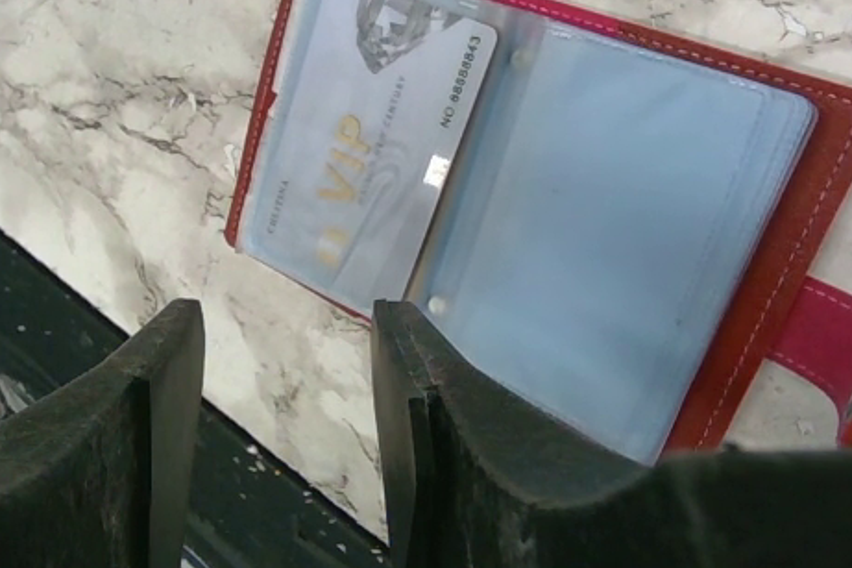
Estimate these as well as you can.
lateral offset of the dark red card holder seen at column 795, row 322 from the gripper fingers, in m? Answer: 0.113 m to the right, more or less.
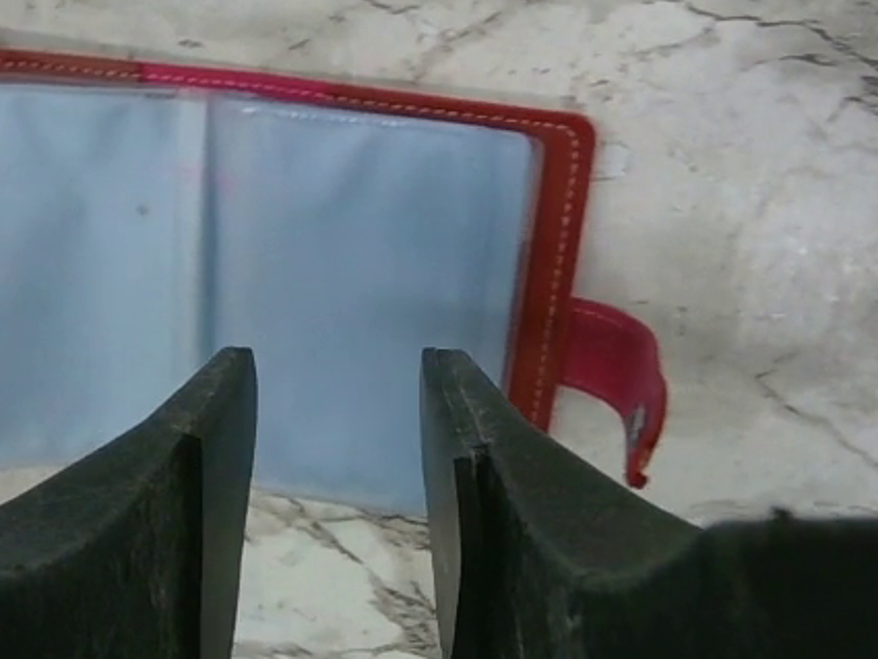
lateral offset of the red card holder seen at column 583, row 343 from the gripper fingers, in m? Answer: 0.053 m to the right, more or less.
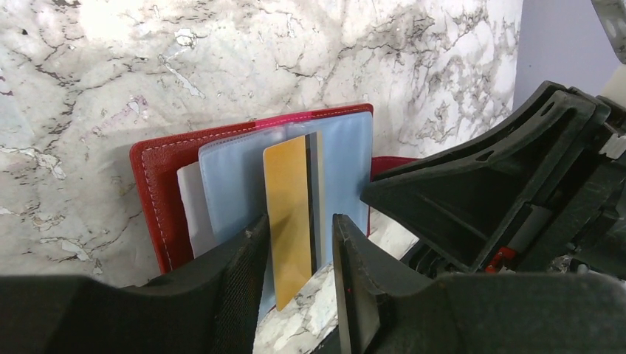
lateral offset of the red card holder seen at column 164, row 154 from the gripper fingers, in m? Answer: 0.048 m to the left, more or less.
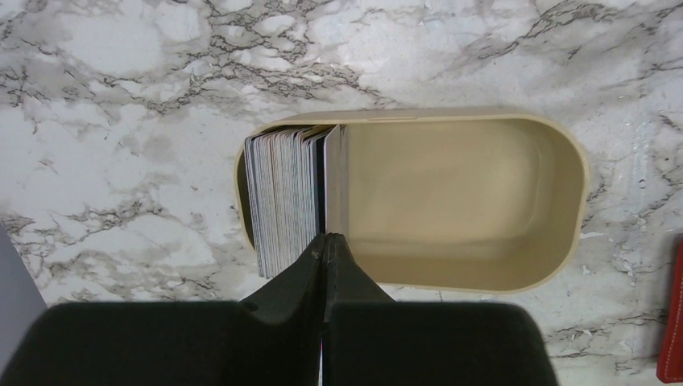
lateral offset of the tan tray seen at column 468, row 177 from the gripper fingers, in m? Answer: 0.086 m to the right, more or less.
